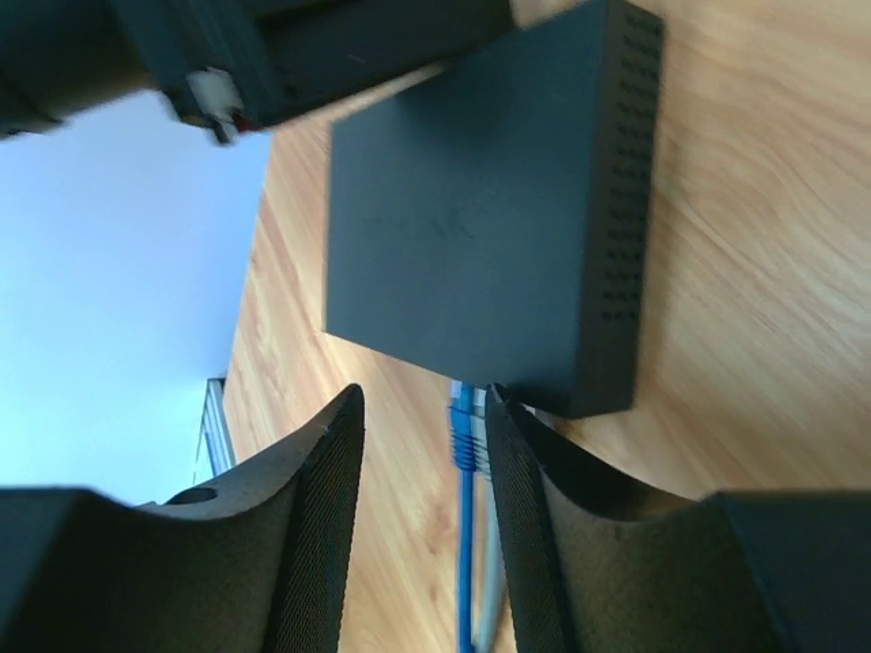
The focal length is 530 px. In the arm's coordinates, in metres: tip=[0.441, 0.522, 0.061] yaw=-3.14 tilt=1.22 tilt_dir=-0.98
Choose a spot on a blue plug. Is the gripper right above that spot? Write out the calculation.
Blue plug: pixel (467, 433)
Where the gripper would land: (533, 388)
Offset right in the image ≈ -0.019 m
Offset up in the image ≈ -0.016 m
Image right, in the arm's axes = (cos(yaw), sin(yaw)) = (cos(-3.14), sin(-3.14)) = (-1.000, -0.002)
Image up, in the arm's axes = (-sin(yaw), cos(yaw)) = (0.002, -1.000)
Move = offset right · image right + offset up · image up = -0.019 · (-1.000, -0.002) + (-0.016) · (0.002, -1.000) = (0.019, 0.016) m
New position = tip + move = (0.441, 0.522) + (0.019, 0.016) = (0.460, 0.538) m
Length of the move = √(0.019² + 0.016²) = 0.025 m
Lined up (within 0.02 m)? 0.025 ≥ 0.02, so no
